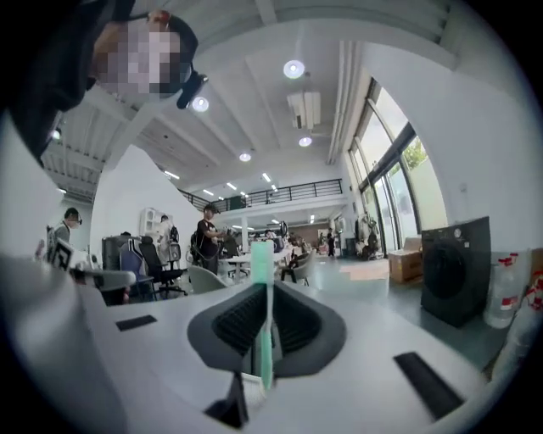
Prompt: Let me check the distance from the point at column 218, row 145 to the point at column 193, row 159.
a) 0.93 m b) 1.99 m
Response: b)

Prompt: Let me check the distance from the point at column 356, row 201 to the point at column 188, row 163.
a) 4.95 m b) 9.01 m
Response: b)

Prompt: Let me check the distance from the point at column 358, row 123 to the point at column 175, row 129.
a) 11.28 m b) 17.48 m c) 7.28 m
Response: c)

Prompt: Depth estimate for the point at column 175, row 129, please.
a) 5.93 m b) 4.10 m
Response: b)

